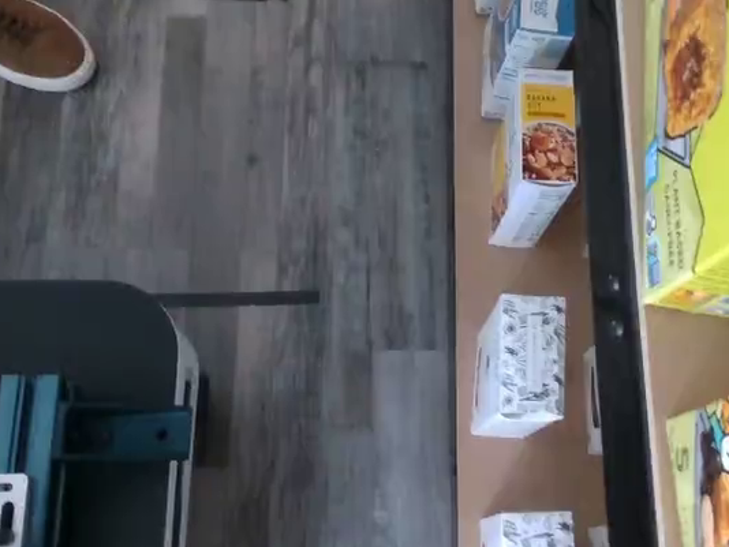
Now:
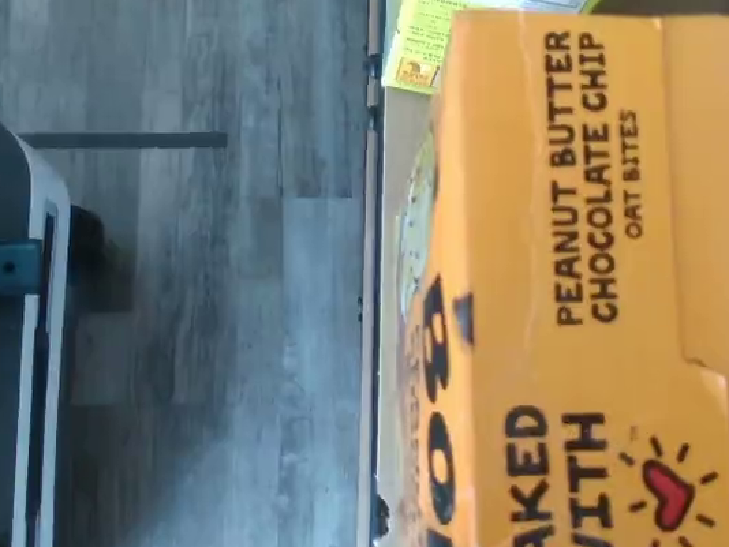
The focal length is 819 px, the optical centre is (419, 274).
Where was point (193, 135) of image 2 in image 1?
[287, 293]
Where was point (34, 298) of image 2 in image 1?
[175, 462]
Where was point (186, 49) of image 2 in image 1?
[281, 214]
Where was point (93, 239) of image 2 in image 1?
[204, 396]
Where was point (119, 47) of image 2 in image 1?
[220, 213]
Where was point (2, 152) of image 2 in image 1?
[151, 323]
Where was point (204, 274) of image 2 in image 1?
[297, 427]
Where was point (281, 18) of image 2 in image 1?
[368, 184]
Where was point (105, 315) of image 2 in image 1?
[202, 470]
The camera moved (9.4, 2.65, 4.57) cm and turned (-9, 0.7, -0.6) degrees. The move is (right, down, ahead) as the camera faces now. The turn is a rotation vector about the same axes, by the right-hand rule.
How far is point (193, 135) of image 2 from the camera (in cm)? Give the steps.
Same point in image 1: (287, 293)
Lens distortion: small
Corrected for the turn = (287, 293) rotated by (9, -0.7, 0.6) degrees = (276, 162)
Parallax in x = 276 - 193 = 83 px
Pixels from centre = 276 - 419 = -143 px
Depth = (focal length · move right - pixels from centre · move ahead) / parallax = (819 · 9.4 - (-143) · 4.57) / 83 = (7698.6 - (-653.51)) / 83 = 8352.11 / 83 = 100.6 cm
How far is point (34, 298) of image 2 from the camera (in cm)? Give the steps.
Same point in image 1: (175, 462)
Lens distortion: small
Corrected for the turn = (175, 462) rotated by (9, -0.7, 0.6) degrees = (169, 328)
Parallax in x = 169 - 34 = 135 px
Pixels from centre = 169 - 419 = -250 px
Depth = (focal length · move right - pixels from centre · move ahead) / parallax = (819 · 9.4 - (-250) · 4.57) / 135 = (7698.6 - (-1142.5)) / 135 = 8841.1 / 135 = 65.5 cm
